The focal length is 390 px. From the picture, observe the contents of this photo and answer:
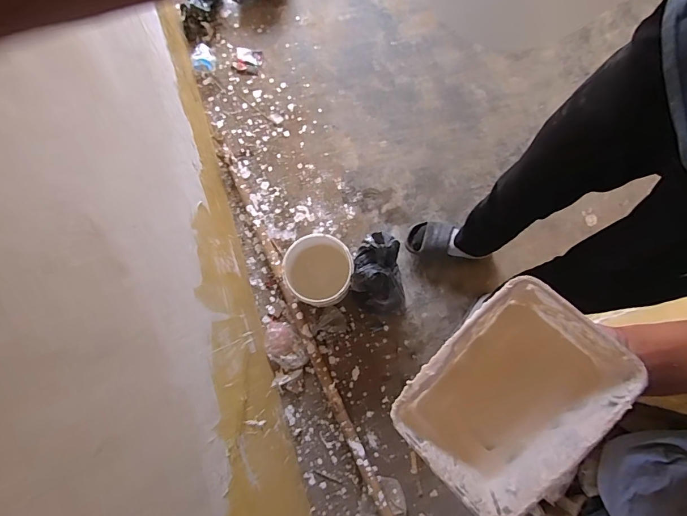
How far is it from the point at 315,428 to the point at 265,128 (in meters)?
0.922

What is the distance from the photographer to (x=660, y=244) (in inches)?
23.07

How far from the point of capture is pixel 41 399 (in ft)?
0.970

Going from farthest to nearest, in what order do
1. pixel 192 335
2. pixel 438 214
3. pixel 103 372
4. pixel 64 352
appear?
1. pixel 438 214
2. pixel 192 335
3. pixel 103 372
4. pixel 64 352

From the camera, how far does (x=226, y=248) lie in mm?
985

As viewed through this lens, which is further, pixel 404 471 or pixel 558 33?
pixel 558 33

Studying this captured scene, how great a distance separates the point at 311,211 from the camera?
120.5cm

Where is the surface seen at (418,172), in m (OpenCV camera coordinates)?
(0.235, -0.267, 1.216)

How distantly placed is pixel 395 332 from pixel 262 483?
1.842ft

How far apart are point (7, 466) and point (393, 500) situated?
3.288 feet

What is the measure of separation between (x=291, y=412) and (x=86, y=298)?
2.718 feet

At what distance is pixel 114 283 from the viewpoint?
17.29 inches

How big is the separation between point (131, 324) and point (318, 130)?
3.114ft

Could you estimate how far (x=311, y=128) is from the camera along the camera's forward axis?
124.8 centimetres

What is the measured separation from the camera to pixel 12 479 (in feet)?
0.834

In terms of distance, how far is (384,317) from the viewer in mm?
1151

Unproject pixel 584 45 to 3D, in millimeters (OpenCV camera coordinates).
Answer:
(791, -697, 1279)

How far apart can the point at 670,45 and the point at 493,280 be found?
78.8 centimetres

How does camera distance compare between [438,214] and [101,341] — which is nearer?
[101,341]

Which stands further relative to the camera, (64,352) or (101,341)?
(101,341)

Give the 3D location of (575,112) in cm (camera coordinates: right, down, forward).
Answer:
(33.7, -21.1, 56.6)

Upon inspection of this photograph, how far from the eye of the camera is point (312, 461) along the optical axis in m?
1.083

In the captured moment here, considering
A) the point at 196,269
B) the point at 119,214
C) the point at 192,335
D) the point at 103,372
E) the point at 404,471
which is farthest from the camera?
the point at 404,471
